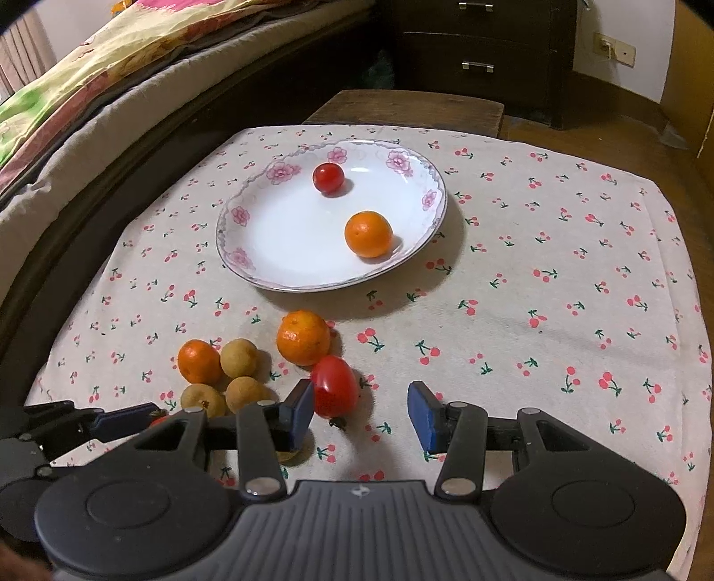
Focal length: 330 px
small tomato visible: YES.
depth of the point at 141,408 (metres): 0.18
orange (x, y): 368,234
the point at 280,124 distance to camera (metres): 0.54
